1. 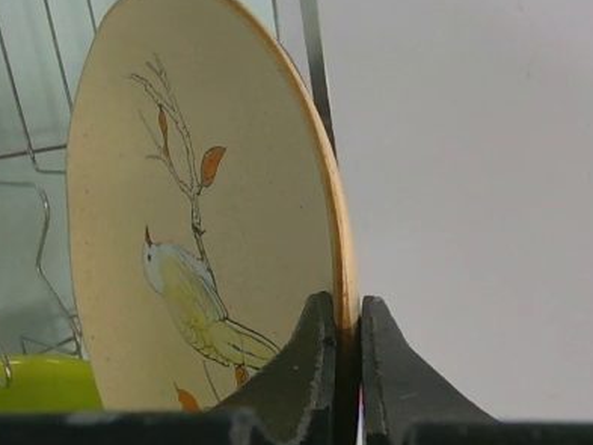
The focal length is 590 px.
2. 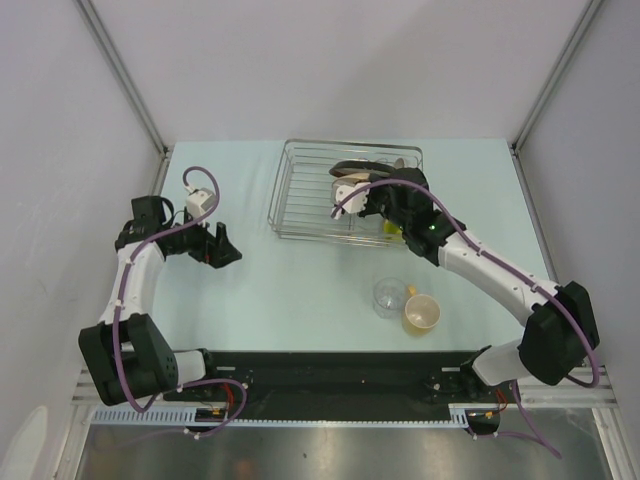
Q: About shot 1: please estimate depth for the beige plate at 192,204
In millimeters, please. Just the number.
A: 203
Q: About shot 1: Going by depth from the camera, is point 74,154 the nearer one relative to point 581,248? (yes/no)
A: yes
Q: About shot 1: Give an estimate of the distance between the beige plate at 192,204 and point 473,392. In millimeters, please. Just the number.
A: 471
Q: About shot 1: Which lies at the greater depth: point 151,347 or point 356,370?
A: point 151,347
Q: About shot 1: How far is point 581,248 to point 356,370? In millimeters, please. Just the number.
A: 441
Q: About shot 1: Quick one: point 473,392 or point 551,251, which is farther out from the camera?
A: point 473,392
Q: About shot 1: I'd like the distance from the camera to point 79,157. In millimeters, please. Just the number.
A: 251
